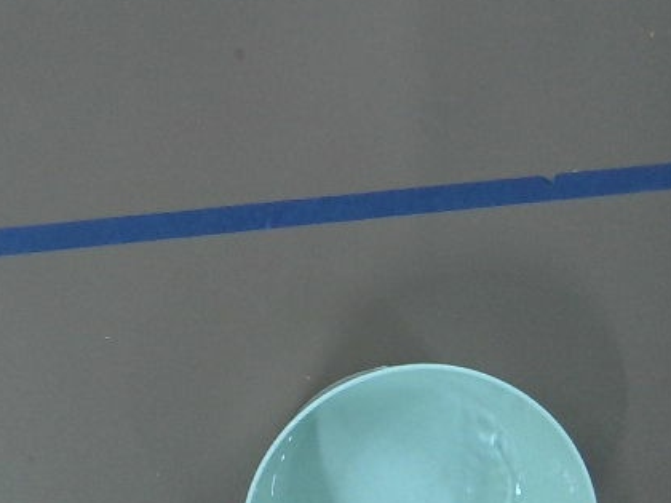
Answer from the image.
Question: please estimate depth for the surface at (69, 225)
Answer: 10.6 inches

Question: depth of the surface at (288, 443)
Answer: 11.1 inches

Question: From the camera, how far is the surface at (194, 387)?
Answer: 11.1 inches

